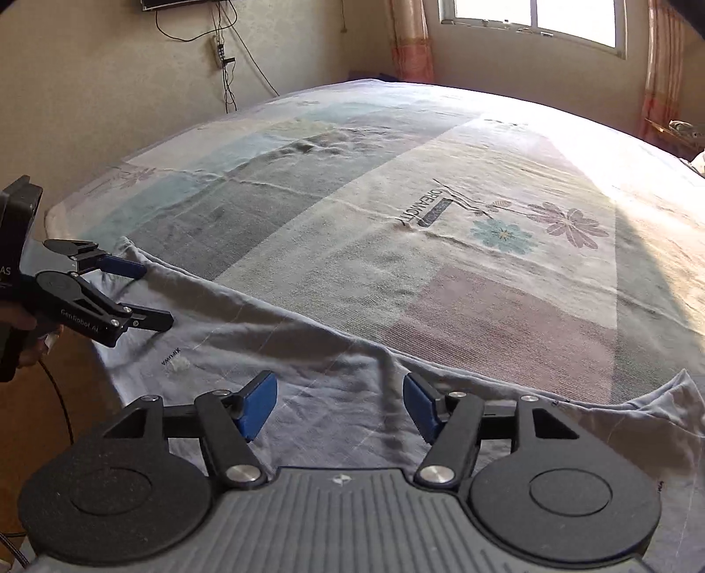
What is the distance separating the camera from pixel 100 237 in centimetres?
42.9

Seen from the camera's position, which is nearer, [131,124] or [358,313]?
[358,313]

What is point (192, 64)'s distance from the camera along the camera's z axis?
4.162 ft

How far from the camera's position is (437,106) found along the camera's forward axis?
2.696ft

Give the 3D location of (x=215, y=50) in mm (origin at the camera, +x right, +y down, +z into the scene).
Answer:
(-705, -1401, 1313)

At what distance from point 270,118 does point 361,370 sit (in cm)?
86.2

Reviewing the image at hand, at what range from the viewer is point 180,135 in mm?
899

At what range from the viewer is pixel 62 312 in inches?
6.68

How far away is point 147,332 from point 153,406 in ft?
0.698

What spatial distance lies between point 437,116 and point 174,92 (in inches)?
55.02

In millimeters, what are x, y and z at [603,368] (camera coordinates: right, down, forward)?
(194, 49, 183)

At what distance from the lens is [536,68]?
60.46 inches

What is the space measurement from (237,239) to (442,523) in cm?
34.5

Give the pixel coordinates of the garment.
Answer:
[308,344]

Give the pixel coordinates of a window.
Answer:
(528, 17)

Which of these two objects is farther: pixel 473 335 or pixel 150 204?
pixel 150 204

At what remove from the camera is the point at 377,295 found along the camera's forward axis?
0.262 meters

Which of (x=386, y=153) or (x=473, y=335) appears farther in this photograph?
(x=386, y=153)

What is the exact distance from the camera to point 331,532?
4.3 cm
